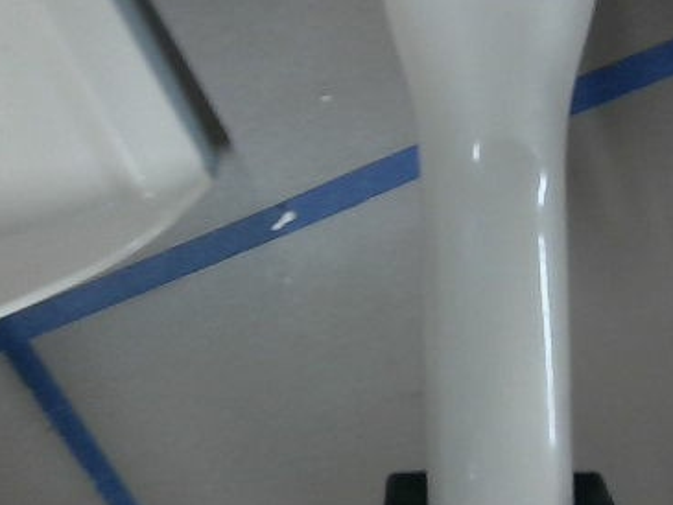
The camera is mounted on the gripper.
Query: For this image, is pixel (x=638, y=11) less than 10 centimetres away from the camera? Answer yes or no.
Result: No
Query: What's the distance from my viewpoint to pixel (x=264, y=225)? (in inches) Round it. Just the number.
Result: 10
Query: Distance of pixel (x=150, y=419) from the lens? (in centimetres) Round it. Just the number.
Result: 29
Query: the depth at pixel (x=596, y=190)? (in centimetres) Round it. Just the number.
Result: 25
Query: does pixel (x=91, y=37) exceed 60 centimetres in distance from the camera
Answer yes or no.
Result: No
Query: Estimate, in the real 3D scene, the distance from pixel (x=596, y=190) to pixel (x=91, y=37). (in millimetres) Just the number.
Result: 148
